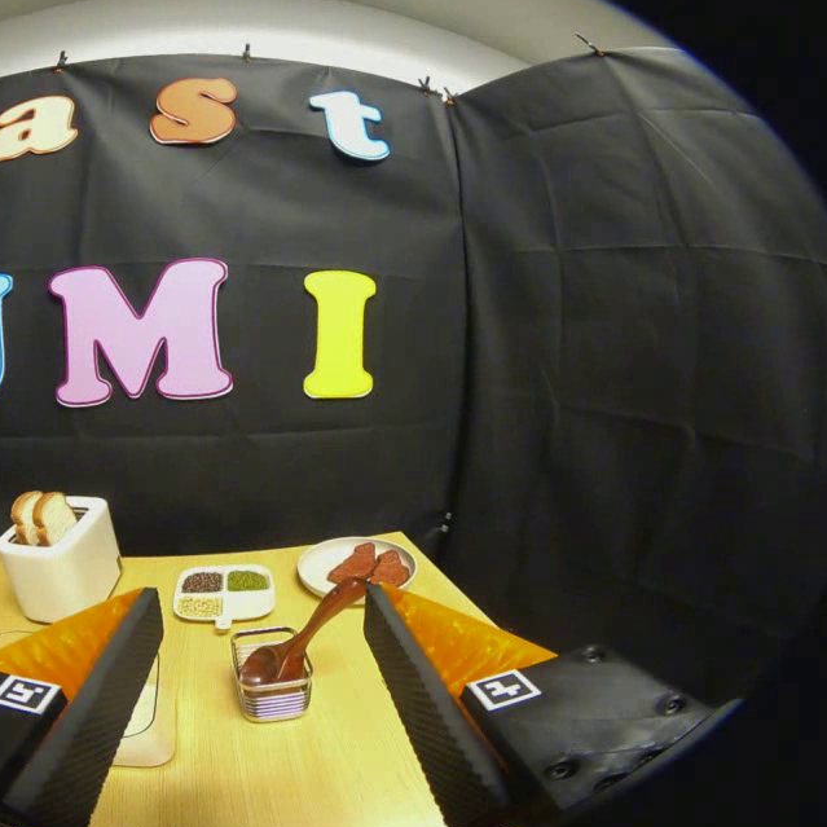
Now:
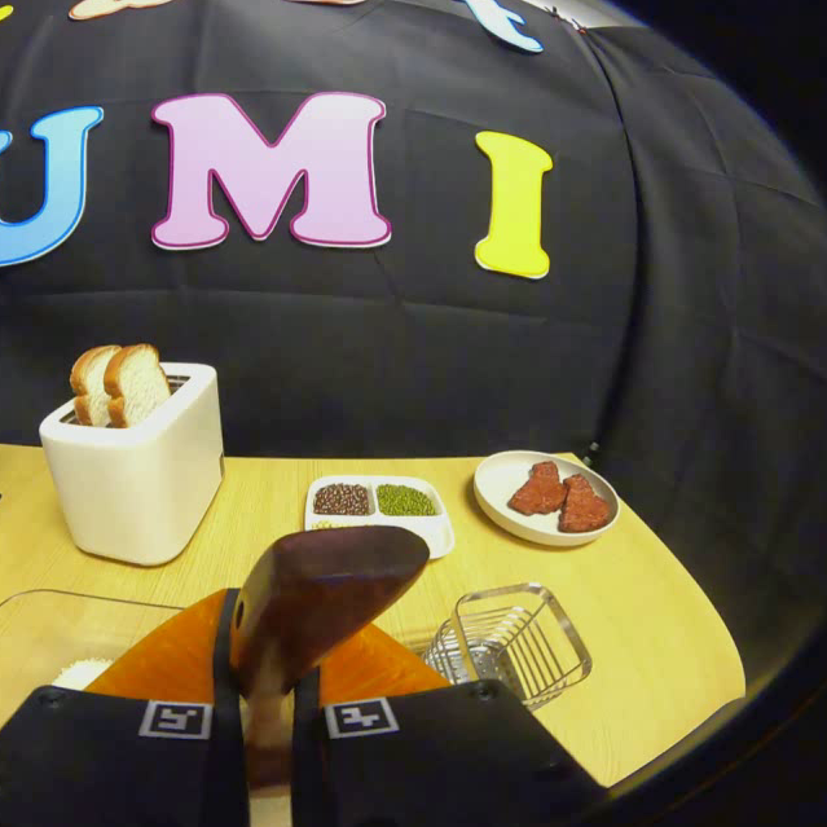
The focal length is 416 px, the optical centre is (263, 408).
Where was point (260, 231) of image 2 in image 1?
[134, 390]
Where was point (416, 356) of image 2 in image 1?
[260, 472]
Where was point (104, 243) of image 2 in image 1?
[21, 396]
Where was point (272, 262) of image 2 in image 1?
[145, 412]
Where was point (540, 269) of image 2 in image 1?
[363, 388]
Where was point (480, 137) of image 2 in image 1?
[309, 280]
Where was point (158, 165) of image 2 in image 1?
[56, 333]
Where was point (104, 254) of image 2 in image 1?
[21, 405]
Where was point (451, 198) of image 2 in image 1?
[283, 341]
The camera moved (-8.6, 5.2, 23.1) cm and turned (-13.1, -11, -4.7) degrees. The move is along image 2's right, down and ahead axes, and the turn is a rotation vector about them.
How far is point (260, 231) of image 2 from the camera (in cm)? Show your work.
Match in image 1: (134, 390)
Lens distortion: too large to triangulate
Estimated depth ≈ 54.8 cm
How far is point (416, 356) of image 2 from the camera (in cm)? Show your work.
Match in image 1: (260, 472)
Lens distortion: too large to triangulate
Estimated depth ≈ 62.4 cm
